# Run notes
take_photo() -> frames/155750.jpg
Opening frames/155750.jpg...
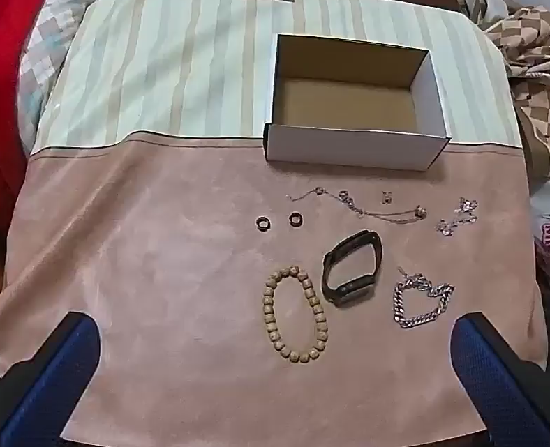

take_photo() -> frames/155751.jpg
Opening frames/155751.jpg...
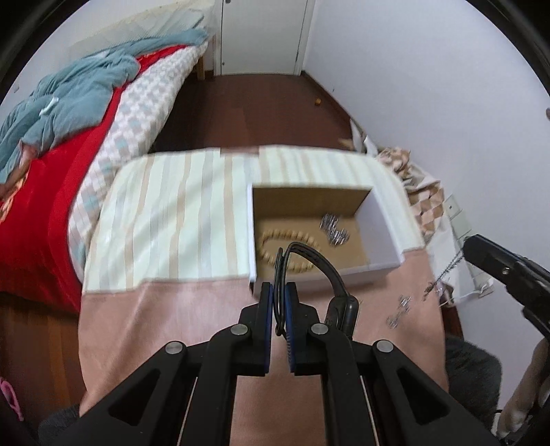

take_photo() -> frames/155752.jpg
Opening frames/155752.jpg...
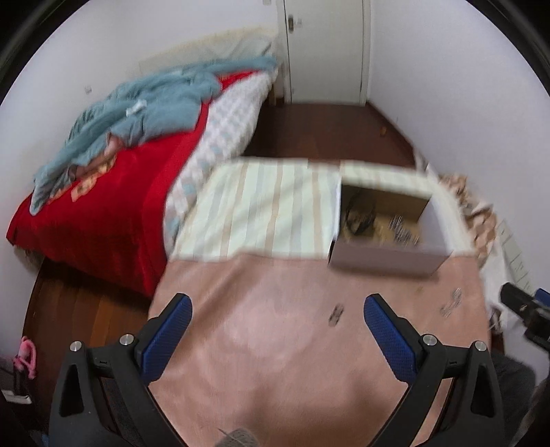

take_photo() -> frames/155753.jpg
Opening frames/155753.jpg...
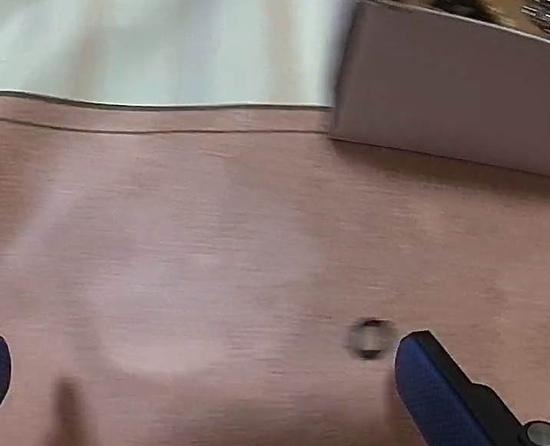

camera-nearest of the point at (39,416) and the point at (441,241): The point at (39,416).
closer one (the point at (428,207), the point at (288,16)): The point at (428,207).
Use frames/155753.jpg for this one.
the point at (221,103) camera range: 174 mm.
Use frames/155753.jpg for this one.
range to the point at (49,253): 147 mm.
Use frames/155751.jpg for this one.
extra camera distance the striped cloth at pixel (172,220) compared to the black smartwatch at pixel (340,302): 166 mm.
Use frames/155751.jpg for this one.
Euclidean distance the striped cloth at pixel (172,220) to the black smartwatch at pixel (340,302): 263 mm.
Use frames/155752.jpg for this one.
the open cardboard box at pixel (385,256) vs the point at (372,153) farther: The point at (372,153).
